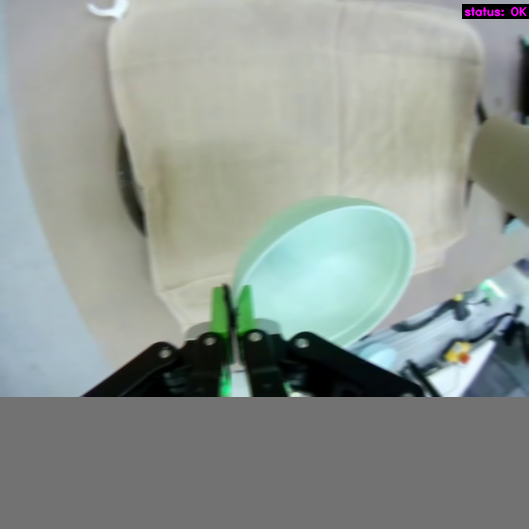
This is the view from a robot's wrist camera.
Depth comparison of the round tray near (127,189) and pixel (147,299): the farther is pixel (147,299).
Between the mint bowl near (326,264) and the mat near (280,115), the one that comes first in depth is the mint bowl.
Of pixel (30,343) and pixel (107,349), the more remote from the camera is pixel (30,343).
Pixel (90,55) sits 21.0 cm from the camera.
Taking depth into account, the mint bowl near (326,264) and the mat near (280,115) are 14.8 cm apart.
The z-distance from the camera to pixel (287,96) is 26.1 cm.
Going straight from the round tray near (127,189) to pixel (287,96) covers 16.3 cm.
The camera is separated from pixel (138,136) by 23.6 cm.
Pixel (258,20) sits 22.7 cm from the camera.
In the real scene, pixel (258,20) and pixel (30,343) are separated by 198.1 cm, point to point.
